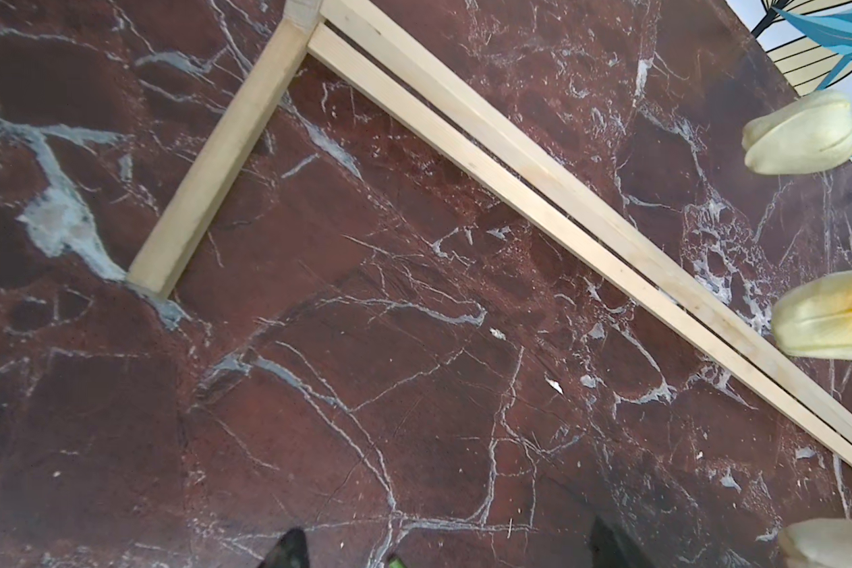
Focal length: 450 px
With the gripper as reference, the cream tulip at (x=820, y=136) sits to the right.
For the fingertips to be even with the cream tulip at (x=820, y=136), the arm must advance 14.2 centimeters.
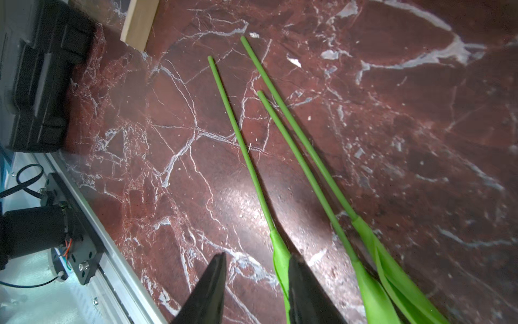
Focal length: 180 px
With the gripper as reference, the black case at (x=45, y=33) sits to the left.
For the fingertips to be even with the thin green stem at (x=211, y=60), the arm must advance 14.9 centimeters.
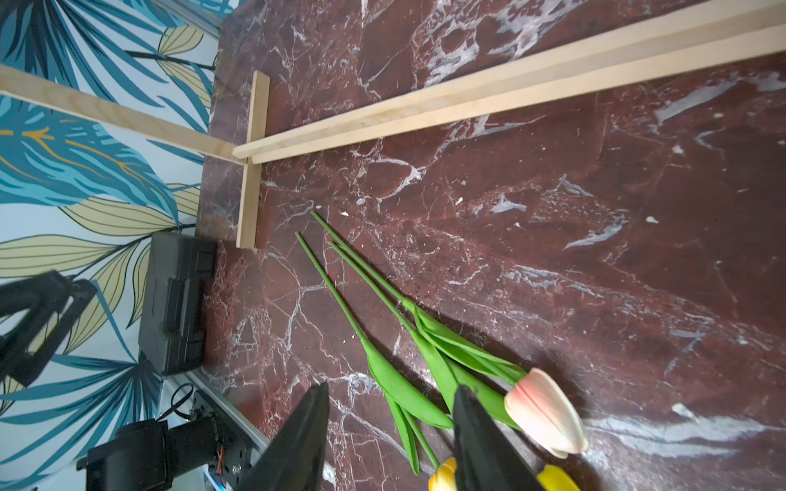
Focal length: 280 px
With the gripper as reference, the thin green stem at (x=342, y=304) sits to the left.
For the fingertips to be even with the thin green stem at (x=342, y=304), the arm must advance 18.9 centimeters.
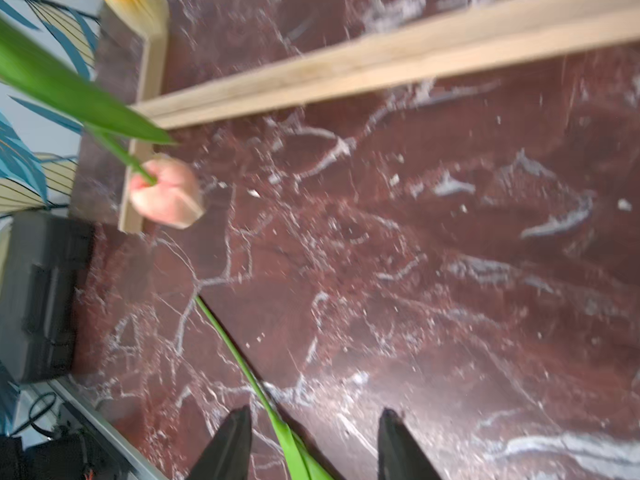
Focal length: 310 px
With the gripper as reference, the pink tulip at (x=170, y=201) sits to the left.
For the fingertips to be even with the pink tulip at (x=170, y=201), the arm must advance 9.9 centimeters.
